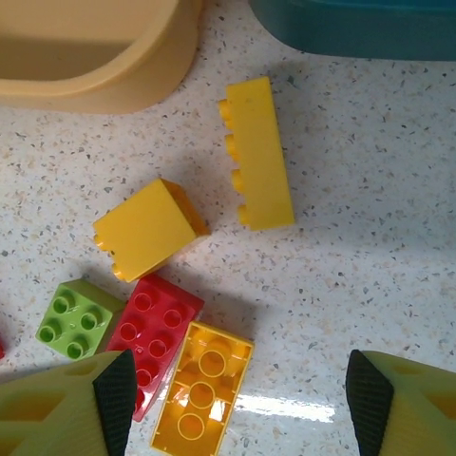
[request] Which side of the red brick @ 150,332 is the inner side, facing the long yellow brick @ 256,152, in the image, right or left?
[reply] Right.
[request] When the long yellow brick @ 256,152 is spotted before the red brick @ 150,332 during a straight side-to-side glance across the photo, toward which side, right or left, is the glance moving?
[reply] Left.
